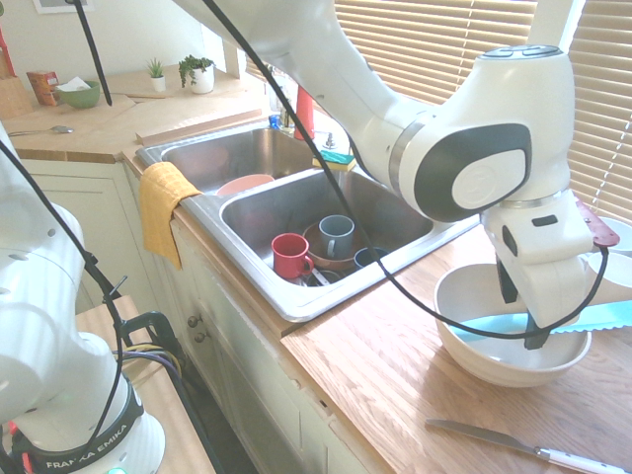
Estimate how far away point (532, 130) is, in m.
0.329
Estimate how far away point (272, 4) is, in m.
0.227
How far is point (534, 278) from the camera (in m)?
0.362
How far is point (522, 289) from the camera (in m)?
0.416
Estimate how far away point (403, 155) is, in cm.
34.2
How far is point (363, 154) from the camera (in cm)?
41.8
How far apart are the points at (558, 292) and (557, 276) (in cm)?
1.7
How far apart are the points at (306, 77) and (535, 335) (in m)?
0.390
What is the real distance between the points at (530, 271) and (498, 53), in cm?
19.6
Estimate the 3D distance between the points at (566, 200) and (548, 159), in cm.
5.3
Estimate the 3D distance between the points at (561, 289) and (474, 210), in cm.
12.0
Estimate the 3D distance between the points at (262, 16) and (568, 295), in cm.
35.3
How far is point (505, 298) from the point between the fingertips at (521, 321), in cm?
4.1
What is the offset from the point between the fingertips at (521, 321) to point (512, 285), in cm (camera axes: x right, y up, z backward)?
-0.5, 4.5, -1.7
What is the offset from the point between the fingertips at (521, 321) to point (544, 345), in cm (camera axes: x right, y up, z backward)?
0.4, -1.9, 4.5
